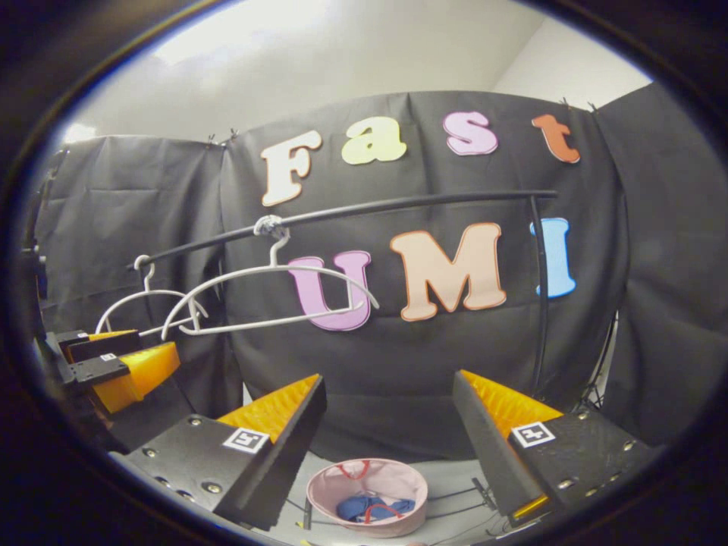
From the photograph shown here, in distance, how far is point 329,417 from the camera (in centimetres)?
84.5

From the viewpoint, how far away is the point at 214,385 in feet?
2.453

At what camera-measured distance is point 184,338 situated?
69.0 cm

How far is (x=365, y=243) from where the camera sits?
0.777 m

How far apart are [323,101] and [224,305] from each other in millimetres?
1133

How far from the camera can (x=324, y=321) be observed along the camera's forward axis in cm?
83.5

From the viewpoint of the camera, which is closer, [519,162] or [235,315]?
[519,162]

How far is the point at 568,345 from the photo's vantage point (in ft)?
2.006

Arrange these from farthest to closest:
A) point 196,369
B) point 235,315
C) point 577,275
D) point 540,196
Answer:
point 235,315 > point 196,369 > point 577,275 > point 540,196

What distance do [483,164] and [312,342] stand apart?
94.0 cm

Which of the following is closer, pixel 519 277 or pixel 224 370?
pixel 519 277

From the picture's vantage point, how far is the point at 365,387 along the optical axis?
801mm

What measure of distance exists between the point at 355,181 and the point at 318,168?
169 mm

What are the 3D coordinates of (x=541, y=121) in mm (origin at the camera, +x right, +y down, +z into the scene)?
(691, -714, 584)

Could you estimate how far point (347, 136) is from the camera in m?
0.810

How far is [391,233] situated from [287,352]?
0.627 metres

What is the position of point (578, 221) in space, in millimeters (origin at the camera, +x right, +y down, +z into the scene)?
(754, -219, 591)
